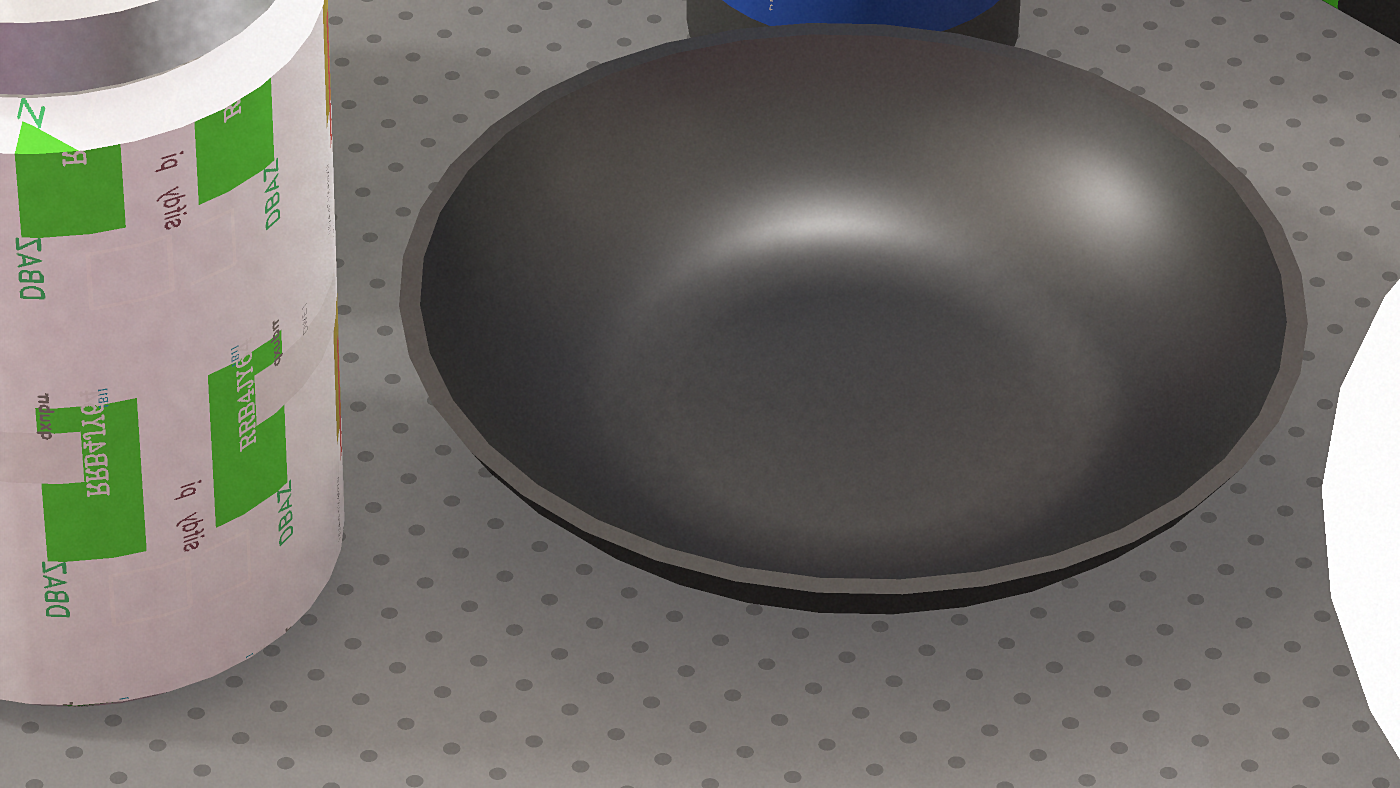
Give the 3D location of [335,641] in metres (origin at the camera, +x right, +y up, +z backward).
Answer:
(-0.051, -0.035, -0.736)

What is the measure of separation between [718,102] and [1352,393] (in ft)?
0.373

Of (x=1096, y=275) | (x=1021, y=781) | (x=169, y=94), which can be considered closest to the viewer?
(x=169, y=94)

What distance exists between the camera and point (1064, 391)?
77.4cm

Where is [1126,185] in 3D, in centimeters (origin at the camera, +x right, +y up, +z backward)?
(6.4, 3.1, -79.0)

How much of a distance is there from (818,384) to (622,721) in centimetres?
7.4

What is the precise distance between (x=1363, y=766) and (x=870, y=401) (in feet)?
0.319

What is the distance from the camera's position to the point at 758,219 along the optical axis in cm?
80.0

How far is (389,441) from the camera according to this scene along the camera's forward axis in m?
0.769

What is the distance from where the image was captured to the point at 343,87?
83.5 cm

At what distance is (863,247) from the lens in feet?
2.619

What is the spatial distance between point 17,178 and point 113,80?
0.018m

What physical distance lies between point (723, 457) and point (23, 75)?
0.488ft

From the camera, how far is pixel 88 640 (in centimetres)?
70.9

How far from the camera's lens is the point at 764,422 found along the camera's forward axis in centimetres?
76.8

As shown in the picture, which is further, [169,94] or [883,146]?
[883,146]

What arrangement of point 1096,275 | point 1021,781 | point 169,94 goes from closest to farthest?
point 169,94
point 1021,781
point 1096,275

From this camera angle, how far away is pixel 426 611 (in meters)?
0.741

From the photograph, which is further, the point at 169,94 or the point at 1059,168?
the point at 1059,168

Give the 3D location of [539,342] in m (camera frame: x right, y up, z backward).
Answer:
(-0.024, 0.008, -0.773)

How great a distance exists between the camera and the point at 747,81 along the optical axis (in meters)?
0.803

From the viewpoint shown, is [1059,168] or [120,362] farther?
[1059,168]

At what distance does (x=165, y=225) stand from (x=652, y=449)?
0.380ft
